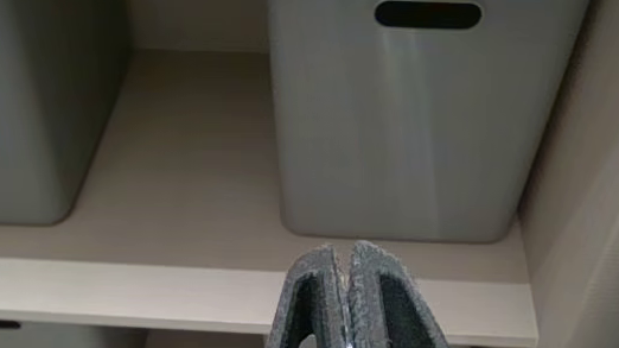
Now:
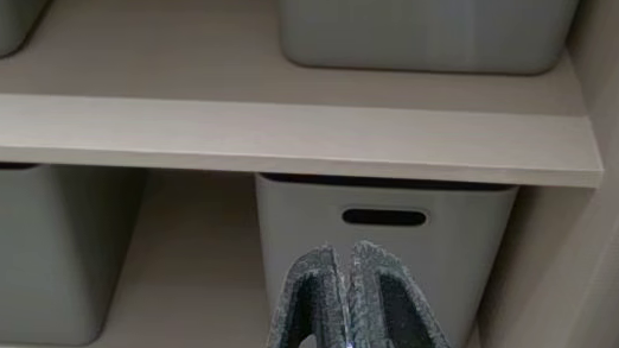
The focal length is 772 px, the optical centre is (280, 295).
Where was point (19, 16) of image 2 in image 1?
[64, 188]
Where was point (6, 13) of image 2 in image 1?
[53, 187]
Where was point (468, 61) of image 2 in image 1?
[434, 234]
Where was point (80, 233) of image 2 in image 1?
[109, 344]
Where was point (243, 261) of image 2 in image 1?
out of view
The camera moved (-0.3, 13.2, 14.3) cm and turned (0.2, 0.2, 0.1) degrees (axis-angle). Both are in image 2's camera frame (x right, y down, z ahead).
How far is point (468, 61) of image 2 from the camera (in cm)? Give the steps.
In image 1: (434, 234)
Lens distortion: small
Without the rotation = (434, 234) rotated by (-0.2, -0.2, -0.1) degrees = (431, 236)
Disparity in y = 236 - 61 = 175 px
Pixels from centre = 236 - 295 = -59 px
Depth = (focal length * move down - pixels from centre * move ahead) / disparity = (772 * 13.2 - (-59) * 14.3) / 175 = (10190.4 - (-843.7)) / 175 = 11034.1 / 175 = 63.1 cm
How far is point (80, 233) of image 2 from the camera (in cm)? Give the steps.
In image 1: (109, 344)
Lens distortion: small
Without the rotation = (109, 344) rotated by (-0.2, -0.2, -0.1) degrees = (106, 347)
Disparity in y = 347 - 233 = 114 px
Pixels from centre = 347 - 295 = 52 px
Depth = (focal length * move down - pixels from centre * move ahead) / disparity = (772 * 13.2 - 52 * 14.3) / 114 = (10190.4 - 743.6) / 114 = 9446.8 / 114 = 82.9 cm
